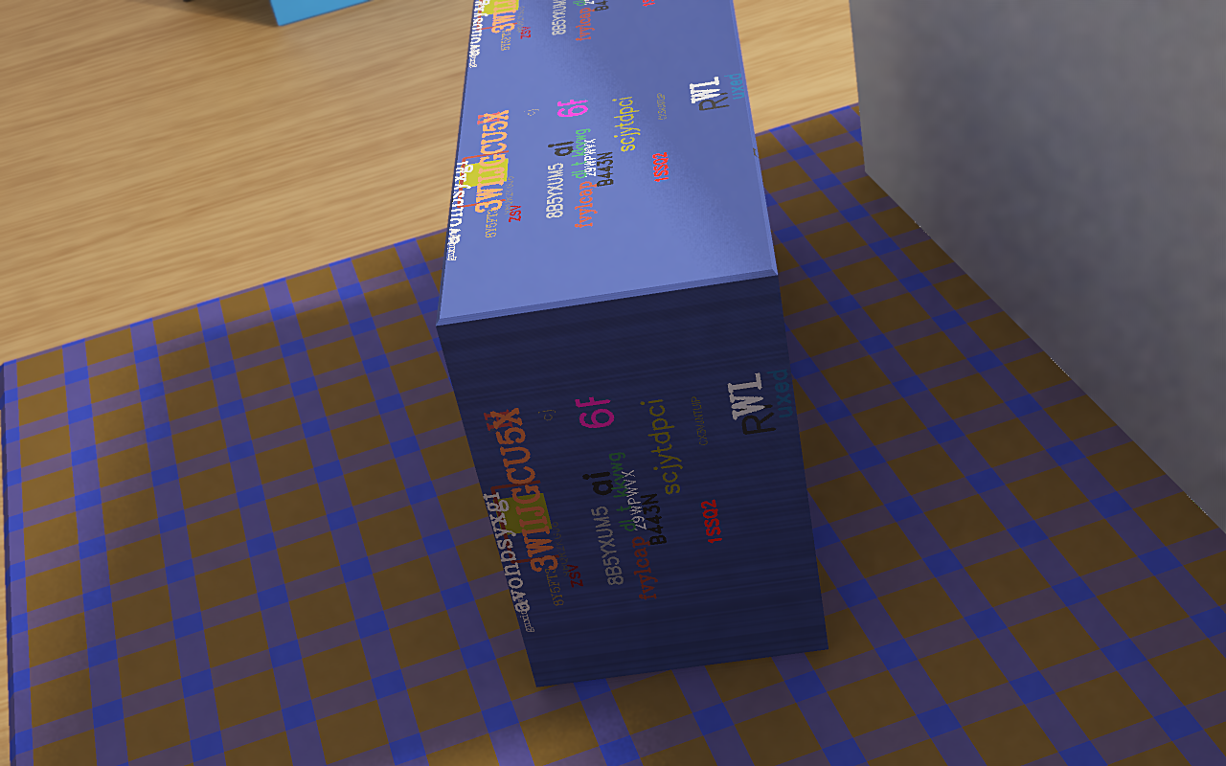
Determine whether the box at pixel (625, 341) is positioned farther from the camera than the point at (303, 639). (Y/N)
N.
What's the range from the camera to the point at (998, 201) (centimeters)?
~40.9 cm.
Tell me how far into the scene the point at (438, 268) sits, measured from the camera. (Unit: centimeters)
~48.6 cm.
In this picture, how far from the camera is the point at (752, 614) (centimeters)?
~34.1 cm.
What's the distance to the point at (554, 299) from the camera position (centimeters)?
~29.8 cm.
